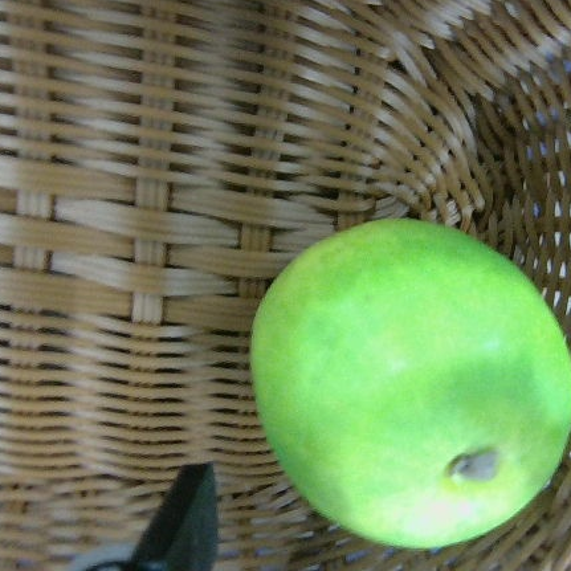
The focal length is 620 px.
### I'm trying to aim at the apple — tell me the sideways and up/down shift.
right 0 centimeters, then up 3 centimeters

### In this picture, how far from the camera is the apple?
13 centimeters

